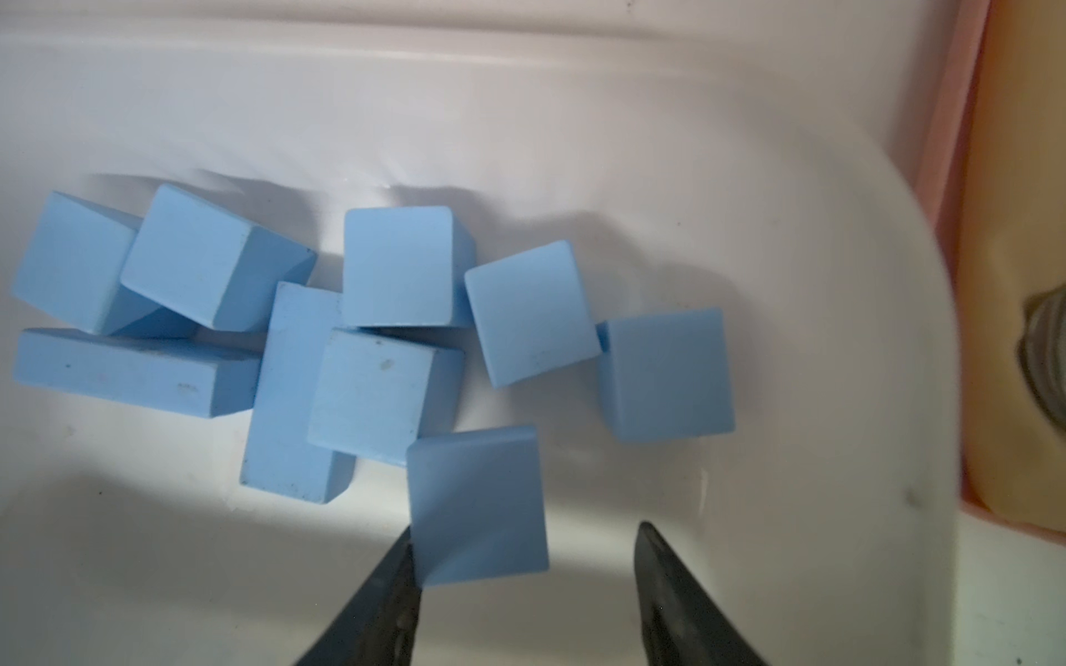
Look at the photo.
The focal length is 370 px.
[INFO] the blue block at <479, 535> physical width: 2.9 centimetres
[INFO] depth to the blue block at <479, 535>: 8.1 centimetres
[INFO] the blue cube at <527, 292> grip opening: 2.9 centimetres
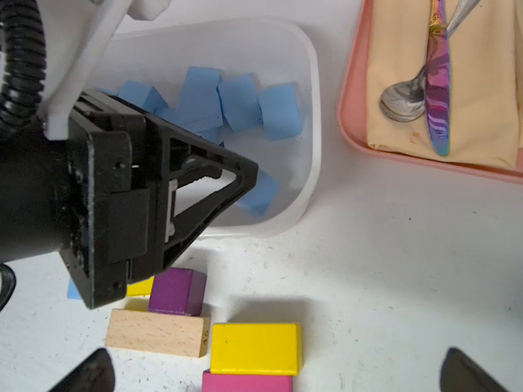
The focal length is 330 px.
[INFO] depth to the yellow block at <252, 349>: 21.2 centimetres
